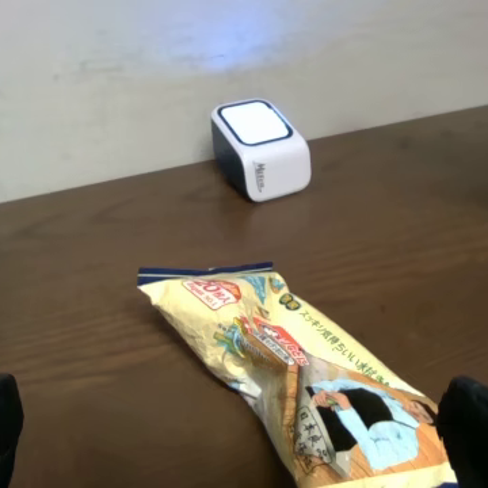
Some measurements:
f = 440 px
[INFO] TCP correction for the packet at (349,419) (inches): right by 2.2; down by 3.5
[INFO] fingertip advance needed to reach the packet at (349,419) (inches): 3.0
